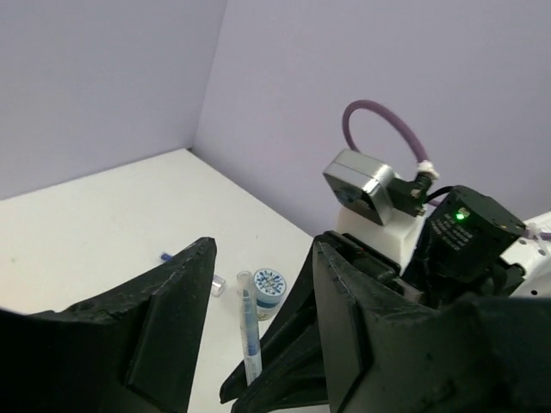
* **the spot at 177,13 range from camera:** 28 inches
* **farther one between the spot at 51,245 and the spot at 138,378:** the spot at 51,245
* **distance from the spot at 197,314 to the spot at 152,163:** 32 inches
